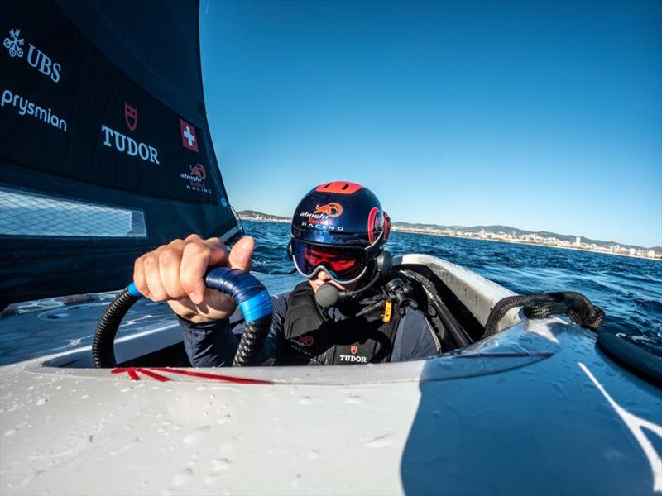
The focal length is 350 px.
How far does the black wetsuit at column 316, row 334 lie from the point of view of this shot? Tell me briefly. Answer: The depth is 0.795 metres.
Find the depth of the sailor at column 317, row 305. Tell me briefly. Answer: Somewhere near 0.844 metres.
